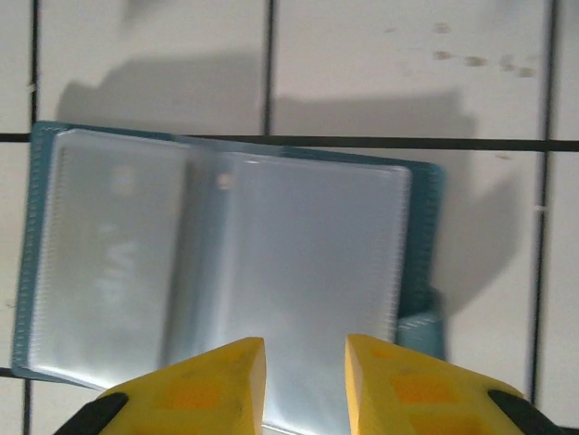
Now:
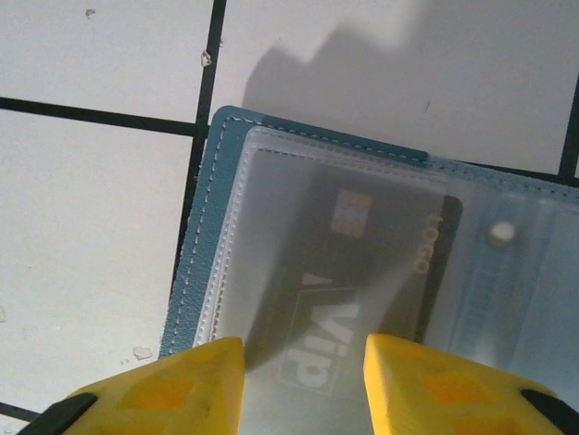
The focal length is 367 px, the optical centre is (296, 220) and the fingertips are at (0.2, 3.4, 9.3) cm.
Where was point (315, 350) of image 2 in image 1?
[113, 278]
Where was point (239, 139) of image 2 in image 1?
[50, 142]
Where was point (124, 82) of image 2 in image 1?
out of view
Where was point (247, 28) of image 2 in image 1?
[56, 64]
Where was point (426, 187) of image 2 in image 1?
[174, 156]
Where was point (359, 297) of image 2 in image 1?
[135, 237]
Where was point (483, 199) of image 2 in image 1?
[209, 160]
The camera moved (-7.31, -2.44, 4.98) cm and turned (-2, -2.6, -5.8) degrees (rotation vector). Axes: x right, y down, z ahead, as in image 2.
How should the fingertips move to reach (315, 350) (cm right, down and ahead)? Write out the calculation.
Match in image 1: (113, 278)
Lens distortion: small
Without the rotation = (113, 278) rotated by (2, 2.6, 5.8) degrees = (130, 246)
Shift in x = 130 - 315 = -185 px
Pixels from centre = 130 - 296 = -166 px
Depth = (focal length × move right - pixels from centre × move ahead) / shift = (367 × (-7.31) - (-166) × 4.98) / (-185) = (-2682.77 - (-826.68)) / (-185) = -1856.09 / (-185) = 10.0 cm
Right of the camera = (x - centre x) × depth / focal length = (315 - 296) × 10.0 / 367 = 0.5 cm
Down from the camera = (y - centre y) × depth / focal length = (350 - 220) × 10.0 / 367 = 3.5 cm
From the fingertips = (right, down, depth) - fingertips = (0.5, 3.5, 10.0) - (0.2, 3.4, 9.3) = (0.3, 0.1, 0.7) cm
Between the fingers? maybe
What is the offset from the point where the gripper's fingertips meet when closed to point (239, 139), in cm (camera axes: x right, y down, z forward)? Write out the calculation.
Match in image 1: (50, 142)
Lens distortion: small
Without the rotation = (50, 142) rotated by (2, 2.6, 5.8) degrees = (81, 108)
Shift in x = 81 - 239 = -158 px
Pixels from centre = 81 - 296 = -215 px
Depth = (focal length × move right - pixels from centre × move ahead) / shift = (367 × (-7.31) - (-215) × 4.98) / (-158) = (-2682.77 - (-1070.7)) / (-158) = -1612.07 / (-158) = 10.2 cm
Right of the camera = (x - centre x) × depth / focal length = (239 - 296) × 10.2 / 367 = -1.6 cm
Down from the camera = (y - centre y) × depth / focal length = (139 - 220) × 10.2 / 367 = -2.3 cm
From the fingertips = (right, down, depth) - fingertips = (-1.6, -2.3, 10.2) - (0.2, 3.4, 9.3) = (-1.8, -5.7, 0.9) cm
Between the fingers? no
